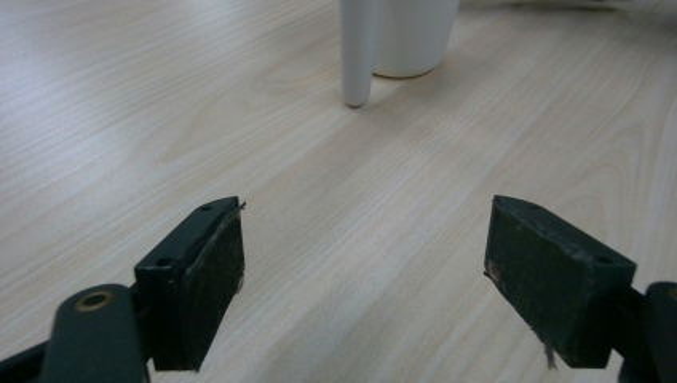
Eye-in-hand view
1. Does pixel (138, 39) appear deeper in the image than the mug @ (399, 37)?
yes
